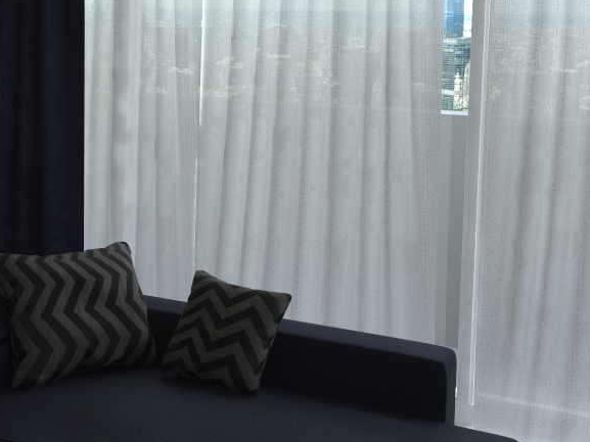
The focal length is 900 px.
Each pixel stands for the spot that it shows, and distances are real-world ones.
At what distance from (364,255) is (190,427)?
1.25 m

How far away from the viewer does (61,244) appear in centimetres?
444

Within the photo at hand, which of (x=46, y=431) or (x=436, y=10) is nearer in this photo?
(x=46, y=431)

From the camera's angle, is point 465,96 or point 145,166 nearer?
point 465,96

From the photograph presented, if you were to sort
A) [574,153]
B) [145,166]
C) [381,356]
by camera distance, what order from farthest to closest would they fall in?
[145,166] > [574,153] > [381,356]

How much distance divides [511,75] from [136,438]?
1.95 metres

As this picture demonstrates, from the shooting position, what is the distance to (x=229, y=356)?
330 centimetres

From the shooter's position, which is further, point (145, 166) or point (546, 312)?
point (145, 166)

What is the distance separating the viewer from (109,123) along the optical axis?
4355mm

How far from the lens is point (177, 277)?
432cm

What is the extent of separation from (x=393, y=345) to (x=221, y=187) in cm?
121

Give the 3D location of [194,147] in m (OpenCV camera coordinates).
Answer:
(-0.46, -0.34, 4.16)

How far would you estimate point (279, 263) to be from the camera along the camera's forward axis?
13.5 ft

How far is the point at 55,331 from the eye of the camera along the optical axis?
327 centimetres

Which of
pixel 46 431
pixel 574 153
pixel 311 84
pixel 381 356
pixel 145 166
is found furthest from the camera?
pixel 145 166

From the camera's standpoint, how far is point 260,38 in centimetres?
394

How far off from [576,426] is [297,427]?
126cm

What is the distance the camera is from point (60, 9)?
4259mm

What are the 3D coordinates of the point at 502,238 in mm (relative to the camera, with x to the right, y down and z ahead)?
(818, 61, 3705)

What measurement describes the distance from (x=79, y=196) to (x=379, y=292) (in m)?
1.52

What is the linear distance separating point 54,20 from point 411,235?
6.50 ft

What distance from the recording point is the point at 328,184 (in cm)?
392

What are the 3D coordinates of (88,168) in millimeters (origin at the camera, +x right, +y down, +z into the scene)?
(-1010, -249, 4382)
